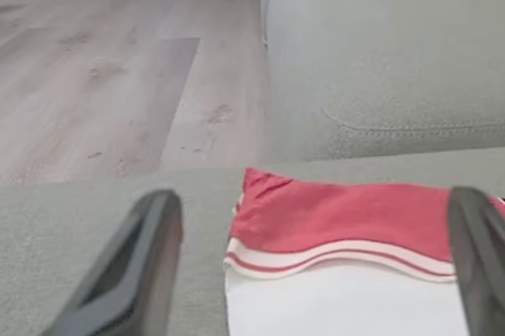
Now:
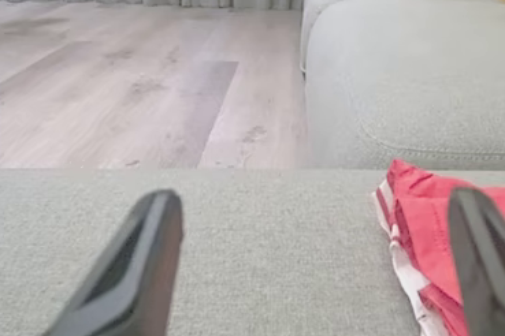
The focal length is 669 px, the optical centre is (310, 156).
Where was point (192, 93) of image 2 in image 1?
[153, 75]
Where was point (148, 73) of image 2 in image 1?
[106, 56]
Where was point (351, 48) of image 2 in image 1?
[307, 19]
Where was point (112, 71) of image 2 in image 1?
[70, 58]
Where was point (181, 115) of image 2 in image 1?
[143, 99]
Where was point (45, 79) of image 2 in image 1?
[0, 73]
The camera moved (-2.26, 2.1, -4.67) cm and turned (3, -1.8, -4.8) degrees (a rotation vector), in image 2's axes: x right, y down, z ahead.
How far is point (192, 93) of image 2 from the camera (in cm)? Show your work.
Same point in image 1: (153, 75)
Lens distortion: small
With the camera's turn undone = (153, 75) rotated by (-3, 1.8, 4.8) degrees = (182, 99)
Parallax in x = 182 − 192 = -10 px
Pixels from centre = 182 − 310 = -128 px
Depth = (focal length × move right − pixels from centre × move ahead) / parallax = (669 × (-2.26) − (-128) × (-4.67)) / (-10) = (-1511.94 − 597.76) / (-10) = -2109.7 / (-10) = 211.0 cm
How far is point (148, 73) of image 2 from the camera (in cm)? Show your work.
Same point in image 1: (106, 56)
Lens distortion: small
With the camera's turn undone = (106, 56) rotated by (-3, 1.8, 4.8) degrees = (138, 77)
Parallax in x = 138 − 148 = -10 px
Pixels from centre = 138 − 310 = -172 px
Depth = (focal length × move right − pixels from centre × move ahead) / parallax = (669 × (-2.26) − (-172) × (-4.67)) / (-10) = (-1511.94 − 803.24) / (-10) = -2315.18 / (-10) = 231.5 cm
